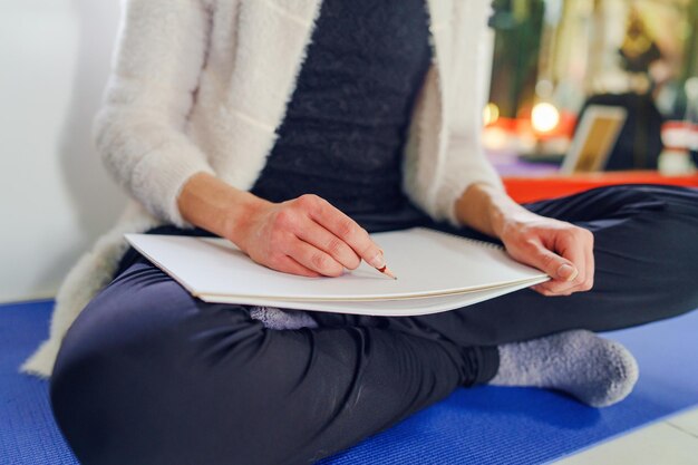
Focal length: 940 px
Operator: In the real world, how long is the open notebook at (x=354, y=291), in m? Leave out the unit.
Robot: 0.327
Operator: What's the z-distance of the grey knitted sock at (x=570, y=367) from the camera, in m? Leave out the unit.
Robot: 0.902
